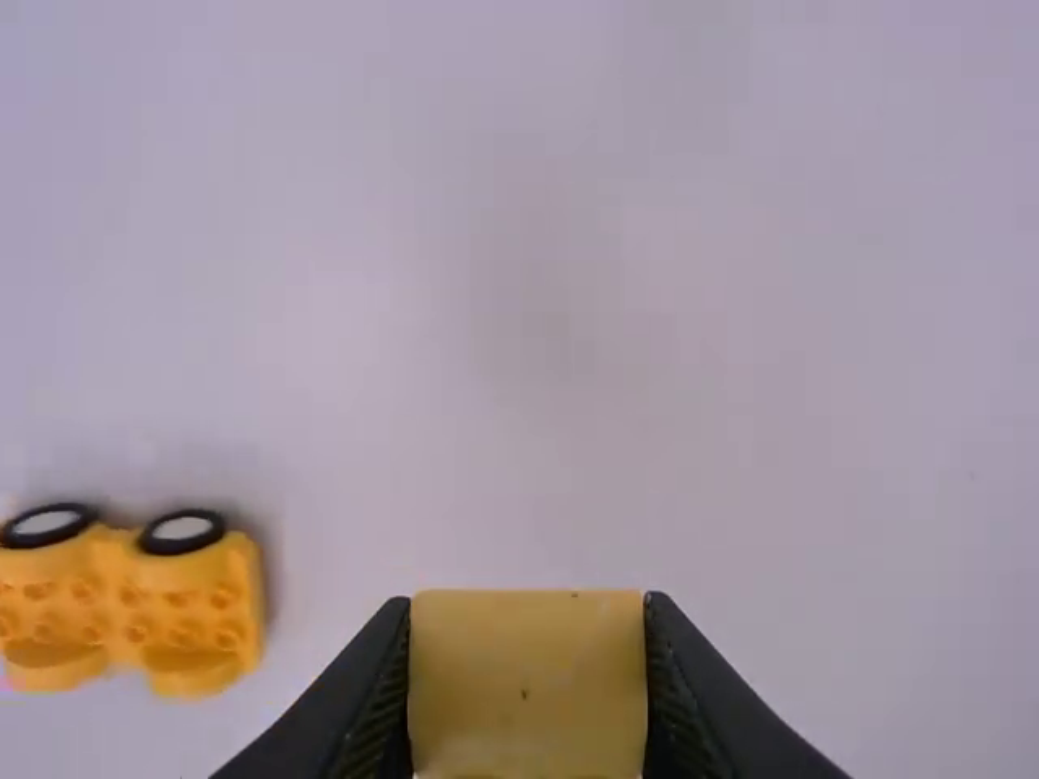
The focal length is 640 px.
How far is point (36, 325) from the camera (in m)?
0.212
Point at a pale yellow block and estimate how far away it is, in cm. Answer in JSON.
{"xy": [528, 680], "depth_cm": 8.3}
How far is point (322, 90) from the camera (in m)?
0.190
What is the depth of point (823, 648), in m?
0.242
